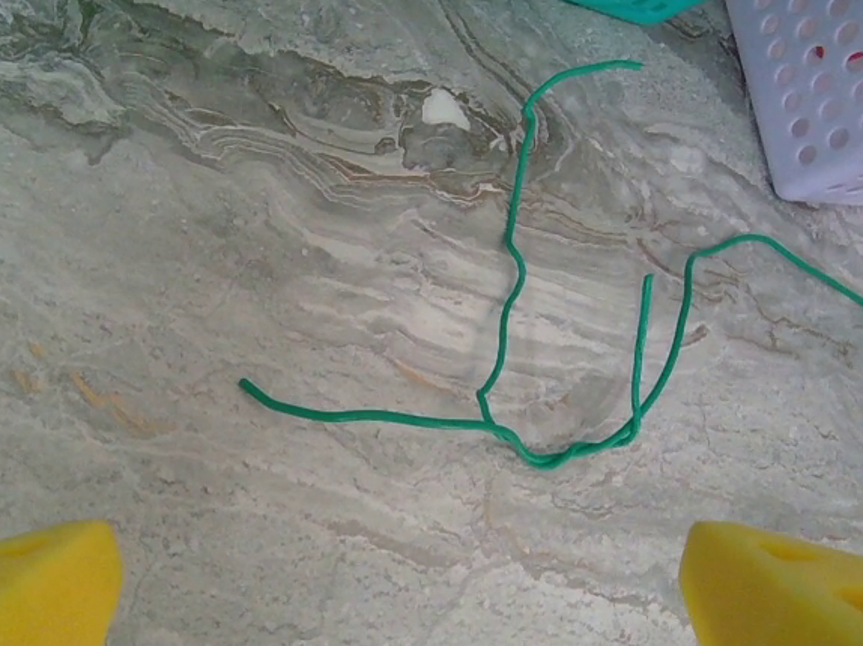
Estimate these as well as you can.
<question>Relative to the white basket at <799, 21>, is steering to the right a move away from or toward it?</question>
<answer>Toward.</answer>
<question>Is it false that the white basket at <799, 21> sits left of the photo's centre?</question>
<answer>Yes.</answer>
